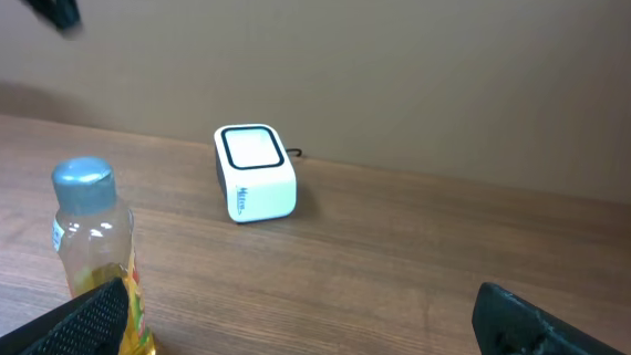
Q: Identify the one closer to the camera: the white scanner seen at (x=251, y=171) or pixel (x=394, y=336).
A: Pixel (x=394, y=336), by the look of it.
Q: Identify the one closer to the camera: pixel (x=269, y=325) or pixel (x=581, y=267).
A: Pixel (x=269, y=325), by the look of it.
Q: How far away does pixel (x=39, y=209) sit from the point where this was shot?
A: Somewhere near 432 millimetres.
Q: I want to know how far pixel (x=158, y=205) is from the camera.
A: I'd say 468 millimetres.
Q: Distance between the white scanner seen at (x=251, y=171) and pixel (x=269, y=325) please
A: That's roughly 191 millimetres.
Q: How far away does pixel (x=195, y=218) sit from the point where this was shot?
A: 448 millimetres.
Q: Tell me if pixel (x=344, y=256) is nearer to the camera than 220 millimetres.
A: No.
